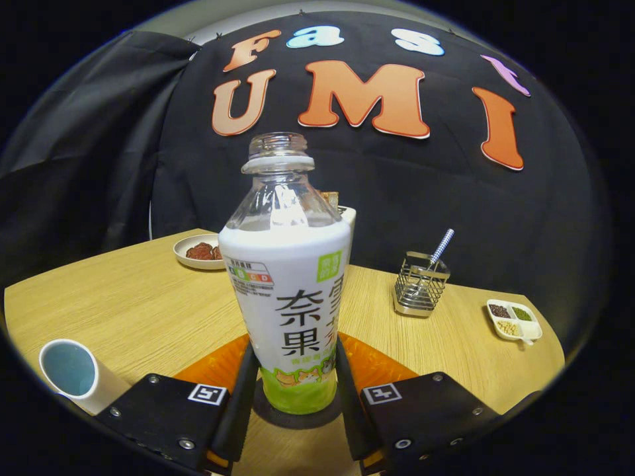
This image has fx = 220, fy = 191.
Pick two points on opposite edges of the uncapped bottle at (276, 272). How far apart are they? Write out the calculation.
Real size ≈ 4.6 cm
Edge pixels: (226, 268), (343, 278)
Size in the image = √((343 − 226)² + (278 − 268)²) = 117 px
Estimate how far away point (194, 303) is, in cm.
31.1
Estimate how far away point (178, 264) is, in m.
0.44
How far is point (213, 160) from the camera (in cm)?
67.0
